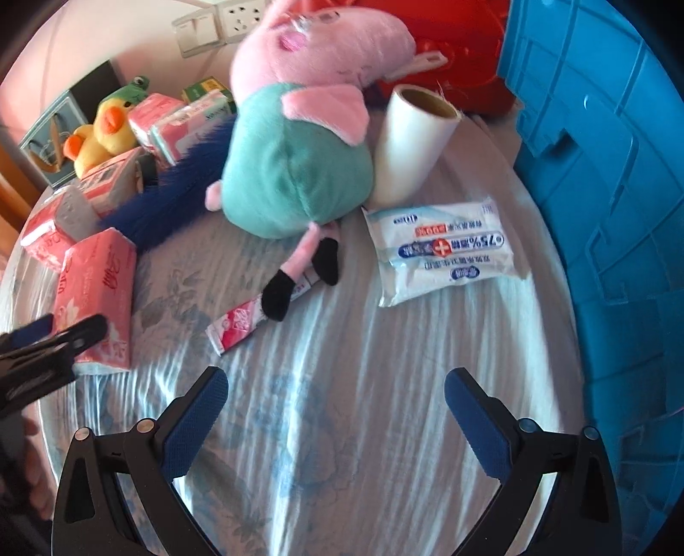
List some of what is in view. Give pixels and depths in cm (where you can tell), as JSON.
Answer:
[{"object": "blue crate", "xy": [599, 171]}, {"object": "pig plush", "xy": [295, 171], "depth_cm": 13.6}, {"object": "white roll", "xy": [411, 146], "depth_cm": 13.5}, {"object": "small pink sachet", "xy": [244, 321], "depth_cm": 17.0}]

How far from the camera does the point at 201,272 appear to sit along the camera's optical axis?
19.0 centimetres

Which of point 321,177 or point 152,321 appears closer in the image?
point 321,177

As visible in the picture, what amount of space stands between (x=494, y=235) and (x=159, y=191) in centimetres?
28.4

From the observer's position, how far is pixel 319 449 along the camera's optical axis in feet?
0.459

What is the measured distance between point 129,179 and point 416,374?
0.336 m

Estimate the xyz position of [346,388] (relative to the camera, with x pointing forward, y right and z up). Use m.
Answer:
(0.154, 0.006, -0.059)

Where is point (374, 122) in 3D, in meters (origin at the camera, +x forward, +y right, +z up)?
(0.247, 0.042, 0.185)

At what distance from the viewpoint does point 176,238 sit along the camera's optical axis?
0.673 feet

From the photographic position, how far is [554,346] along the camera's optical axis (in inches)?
5.81

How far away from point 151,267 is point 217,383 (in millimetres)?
163

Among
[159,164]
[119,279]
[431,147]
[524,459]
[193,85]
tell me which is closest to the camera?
[524,459]

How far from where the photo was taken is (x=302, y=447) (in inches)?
5.54

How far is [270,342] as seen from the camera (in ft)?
0.548

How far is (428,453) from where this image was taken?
0.135 metres

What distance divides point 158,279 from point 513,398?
293 millimetres

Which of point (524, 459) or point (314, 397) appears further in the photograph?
point (314, 397)

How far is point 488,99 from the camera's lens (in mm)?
226
